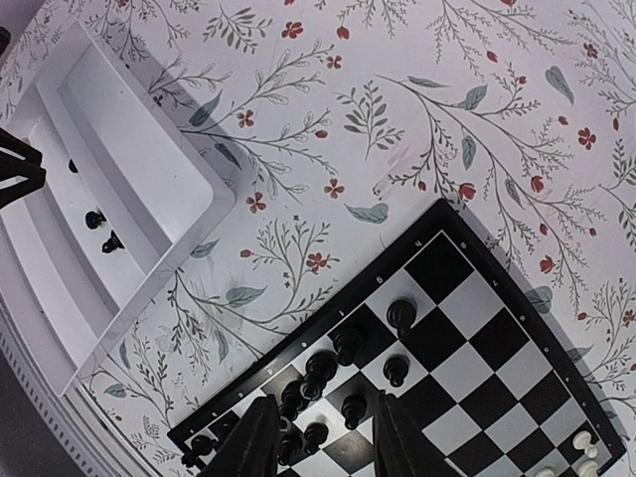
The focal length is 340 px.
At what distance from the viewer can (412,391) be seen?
19.7cm

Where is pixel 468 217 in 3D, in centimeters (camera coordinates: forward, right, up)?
(20.6, 9.7, 1.3)

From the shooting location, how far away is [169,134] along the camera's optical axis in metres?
0.220

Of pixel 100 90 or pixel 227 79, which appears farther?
pixel 100 90

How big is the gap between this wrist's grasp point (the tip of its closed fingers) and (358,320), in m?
0.112

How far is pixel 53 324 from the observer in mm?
272

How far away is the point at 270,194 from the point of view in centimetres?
22.9

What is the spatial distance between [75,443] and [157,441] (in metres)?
0.147

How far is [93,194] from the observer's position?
22.1cm

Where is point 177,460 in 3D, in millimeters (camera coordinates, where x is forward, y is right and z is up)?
(249, -132, -208)

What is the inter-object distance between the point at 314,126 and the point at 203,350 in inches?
7.23

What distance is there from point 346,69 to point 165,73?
153mm

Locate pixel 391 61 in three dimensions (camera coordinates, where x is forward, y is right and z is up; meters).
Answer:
(0.213, 0.050, 0.123)

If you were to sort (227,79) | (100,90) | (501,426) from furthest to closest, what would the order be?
(100,90) > (227,79) > (501,426)

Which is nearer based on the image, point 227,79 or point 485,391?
point 485,391

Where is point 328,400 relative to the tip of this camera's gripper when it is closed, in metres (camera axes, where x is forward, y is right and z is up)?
(0.113, 0.005, -0.056)

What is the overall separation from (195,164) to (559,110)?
26.2 centimetres

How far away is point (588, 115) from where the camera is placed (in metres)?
0.187

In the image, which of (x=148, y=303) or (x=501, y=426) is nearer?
(x=501, y=426)

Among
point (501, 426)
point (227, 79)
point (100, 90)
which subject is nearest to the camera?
point (501, 426)

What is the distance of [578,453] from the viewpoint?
173mm

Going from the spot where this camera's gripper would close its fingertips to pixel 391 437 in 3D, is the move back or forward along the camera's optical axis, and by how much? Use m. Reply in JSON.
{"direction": "back", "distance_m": 0.020}

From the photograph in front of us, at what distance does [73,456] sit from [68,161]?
34.7 cm

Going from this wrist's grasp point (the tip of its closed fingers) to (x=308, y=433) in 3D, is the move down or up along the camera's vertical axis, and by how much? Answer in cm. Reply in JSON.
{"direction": "down", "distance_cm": 8.2}

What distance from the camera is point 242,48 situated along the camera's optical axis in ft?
0.762

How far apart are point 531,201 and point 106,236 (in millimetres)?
331

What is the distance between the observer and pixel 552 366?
181 millimetres
